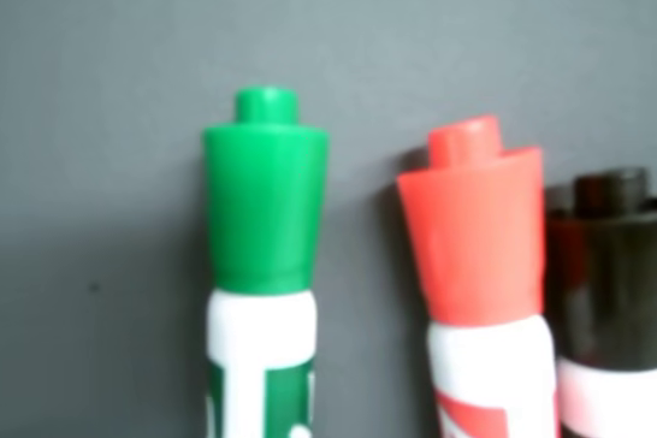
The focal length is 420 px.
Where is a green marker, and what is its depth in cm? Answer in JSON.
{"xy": [265, 159], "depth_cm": 5.4}
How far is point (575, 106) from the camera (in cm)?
6.7
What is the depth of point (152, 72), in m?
0.067
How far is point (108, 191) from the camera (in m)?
0.072
